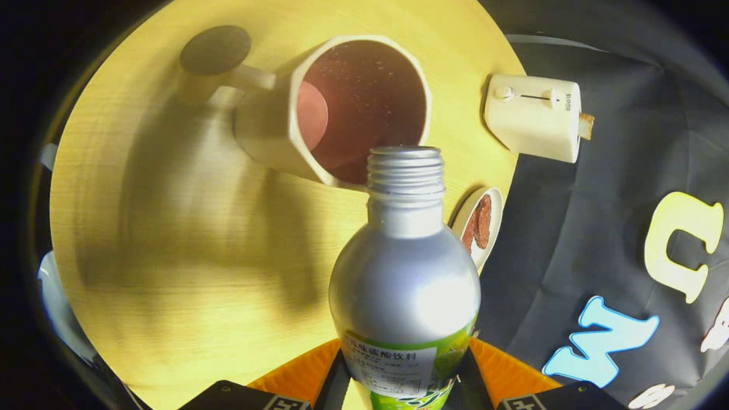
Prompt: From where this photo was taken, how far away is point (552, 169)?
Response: Depth: 57.5 cm.

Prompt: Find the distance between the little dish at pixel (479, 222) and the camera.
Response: That's 44.2 cm.

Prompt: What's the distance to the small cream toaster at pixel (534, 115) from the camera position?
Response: Roughly 34.2 cm.

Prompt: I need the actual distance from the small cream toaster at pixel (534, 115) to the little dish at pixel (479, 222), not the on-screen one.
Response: It comes to 25.5 cm.

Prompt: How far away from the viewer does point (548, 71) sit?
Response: Estimated at 58.4 cm.

